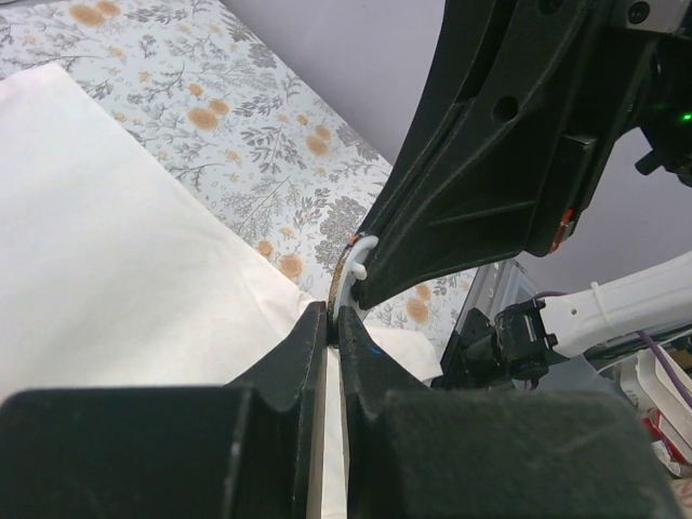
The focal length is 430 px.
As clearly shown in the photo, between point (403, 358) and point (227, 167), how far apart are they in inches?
13.37

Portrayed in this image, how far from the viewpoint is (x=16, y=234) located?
384 millimetres

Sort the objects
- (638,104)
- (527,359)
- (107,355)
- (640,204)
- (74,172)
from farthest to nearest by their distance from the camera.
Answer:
(640,204), (527,359), (74,172), (107,355), (638,104)

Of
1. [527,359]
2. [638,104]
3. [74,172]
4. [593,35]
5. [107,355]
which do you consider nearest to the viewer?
[593,35]

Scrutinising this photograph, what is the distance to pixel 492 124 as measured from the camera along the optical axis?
0.139 metres

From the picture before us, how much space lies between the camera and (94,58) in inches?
20.94

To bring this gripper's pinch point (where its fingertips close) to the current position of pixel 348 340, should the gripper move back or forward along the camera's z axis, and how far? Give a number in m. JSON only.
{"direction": "back", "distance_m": 0.042}

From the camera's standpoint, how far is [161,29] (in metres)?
0.625

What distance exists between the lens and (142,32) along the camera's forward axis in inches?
23.62

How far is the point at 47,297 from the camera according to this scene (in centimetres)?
37.1

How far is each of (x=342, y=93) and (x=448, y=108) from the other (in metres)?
0.667

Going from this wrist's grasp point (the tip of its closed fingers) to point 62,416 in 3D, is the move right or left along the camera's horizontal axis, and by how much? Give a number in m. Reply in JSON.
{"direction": "left", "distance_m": 0.020}

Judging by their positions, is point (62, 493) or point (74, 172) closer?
point (62, 493)

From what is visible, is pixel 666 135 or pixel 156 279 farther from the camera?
pixel 156 279

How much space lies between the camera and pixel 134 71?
21.92 inches

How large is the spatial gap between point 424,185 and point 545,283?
2.533 feet

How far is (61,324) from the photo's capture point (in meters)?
0.367

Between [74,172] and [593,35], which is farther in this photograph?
[74,172]

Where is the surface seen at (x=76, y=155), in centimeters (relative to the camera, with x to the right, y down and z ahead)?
(-28.2, -11.7, 45.2)

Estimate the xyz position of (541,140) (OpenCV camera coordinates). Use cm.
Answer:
(7.4, -4.5, 15.2)

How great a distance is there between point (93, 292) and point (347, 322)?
0.358 m

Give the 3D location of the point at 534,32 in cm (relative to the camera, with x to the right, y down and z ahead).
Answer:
(6.2, -7.2, 13.1)

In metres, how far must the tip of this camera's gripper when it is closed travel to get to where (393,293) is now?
0.026

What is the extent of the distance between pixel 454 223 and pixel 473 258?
1.9cm

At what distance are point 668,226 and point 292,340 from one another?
779 millimetres

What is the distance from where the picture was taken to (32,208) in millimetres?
402

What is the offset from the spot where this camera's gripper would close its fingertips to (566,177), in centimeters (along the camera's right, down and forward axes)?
(8.7, -5.0, 0.8)
